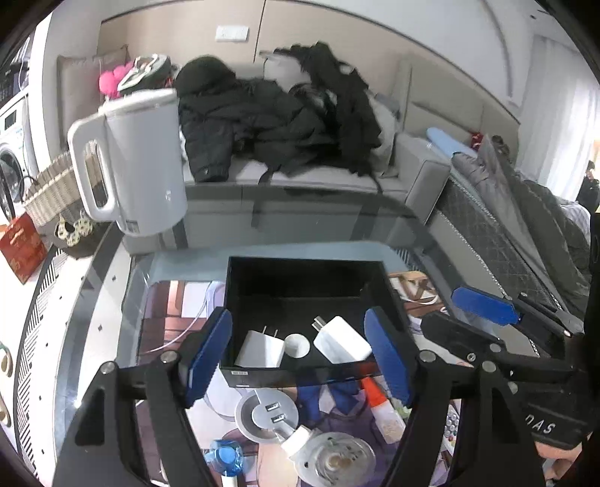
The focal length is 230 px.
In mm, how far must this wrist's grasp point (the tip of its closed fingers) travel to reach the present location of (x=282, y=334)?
124

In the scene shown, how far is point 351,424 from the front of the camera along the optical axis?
0.574 feet

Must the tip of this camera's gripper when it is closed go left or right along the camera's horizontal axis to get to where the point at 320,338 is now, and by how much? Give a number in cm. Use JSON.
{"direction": "right", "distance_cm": 2.3}

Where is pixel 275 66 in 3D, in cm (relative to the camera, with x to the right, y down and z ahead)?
(-9.8, -78.0, 75.2)

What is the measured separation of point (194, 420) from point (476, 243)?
1080 millimetres

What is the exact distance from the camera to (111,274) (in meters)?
0.25

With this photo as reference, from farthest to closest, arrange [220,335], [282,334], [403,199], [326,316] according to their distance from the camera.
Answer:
[403,199], [326,316], [282,334], [220,335]

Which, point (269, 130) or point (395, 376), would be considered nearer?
point (395, 376)

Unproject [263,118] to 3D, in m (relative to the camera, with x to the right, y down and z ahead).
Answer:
(-0.122, -0.469, 0.726)

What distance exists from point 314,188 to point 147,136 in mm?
372

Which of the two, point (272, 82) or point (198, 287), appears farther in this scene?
point (272, 82)

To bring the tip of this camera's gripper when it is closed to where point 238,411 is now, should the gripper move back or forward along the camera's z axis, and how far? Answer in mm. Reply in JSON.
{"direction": "forward", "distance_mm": 28}

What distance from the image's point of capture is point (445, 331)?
10.4 centimetres

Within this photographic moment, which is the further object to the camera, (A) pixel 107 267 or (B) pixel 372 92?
(B) pixel 372 92

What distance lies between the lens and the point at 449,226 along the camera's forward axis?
0.92 meters

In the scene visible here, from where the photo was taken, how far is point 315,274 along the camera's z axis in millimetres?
247

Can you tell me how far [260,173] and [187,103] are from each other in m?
0.45

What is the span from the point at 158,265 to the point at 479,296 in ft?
1.19

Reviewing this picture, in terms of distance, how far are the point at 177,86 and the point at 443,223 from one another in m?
1.34

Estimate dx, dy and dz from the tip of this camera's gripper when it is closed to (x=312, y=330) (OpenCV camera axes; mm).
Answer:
(17, 57, 118)

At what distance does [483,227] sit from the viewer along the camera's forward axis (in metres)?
0.73

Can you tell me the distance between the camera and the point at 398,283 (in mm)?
329

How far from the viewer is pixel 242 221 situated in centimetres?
38.7

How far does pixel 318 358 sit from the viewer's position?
0.22m

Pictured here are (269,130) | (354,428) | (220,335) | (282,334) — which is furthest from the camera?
(269,130)

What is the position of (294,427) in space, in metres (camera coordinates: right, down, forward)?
(-0.003, 0.155, 0.155)

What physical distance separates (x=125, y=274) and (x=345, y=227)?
384mm
